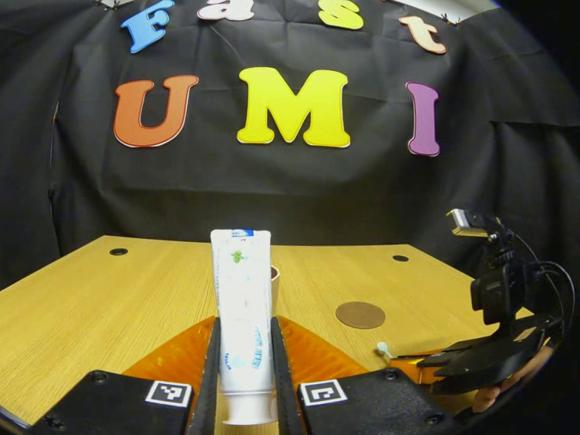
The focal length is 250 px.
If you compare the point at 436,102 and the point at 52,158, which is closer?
the point at 52,158

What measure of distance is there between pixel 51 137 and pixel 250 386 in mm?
983

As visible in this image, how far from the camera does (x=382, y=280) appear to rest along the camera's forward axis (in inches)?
22.01

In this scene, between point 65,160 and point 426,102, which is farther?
point 426,102

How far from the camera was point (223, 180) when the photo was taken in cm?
70.9

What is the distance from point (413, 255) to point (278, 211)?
48.4 centimetres

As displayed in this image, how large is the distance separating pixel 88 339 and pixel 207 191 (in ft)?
1.86

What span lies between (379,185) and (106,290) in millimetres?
814

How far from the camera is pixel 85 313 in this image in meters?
0.28

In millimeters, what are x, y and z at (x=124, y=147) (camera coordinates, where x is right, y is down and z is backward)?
(-519, -261, -631)

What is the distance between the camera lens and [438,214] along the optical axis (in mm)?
780

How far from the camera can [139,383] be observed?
0.05m

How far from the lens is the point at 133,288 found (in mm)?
402

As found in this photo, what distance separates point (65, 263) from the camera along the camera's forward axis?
0.42 meters

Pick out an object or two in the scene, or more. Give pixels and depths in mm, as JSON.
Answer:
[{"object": "wooden desk", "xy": [81, 314], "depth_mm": 272}, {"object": "white toothpaste tube", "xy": [243, 306], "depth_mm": 117}]

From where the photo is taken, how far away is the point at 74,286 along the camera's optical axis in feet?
1.12

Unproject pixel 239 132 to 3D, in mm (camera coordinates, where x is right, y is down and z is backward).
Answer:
(-145, -294, -694)

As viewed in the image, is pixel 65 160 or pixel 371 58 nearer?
pixel 65 160
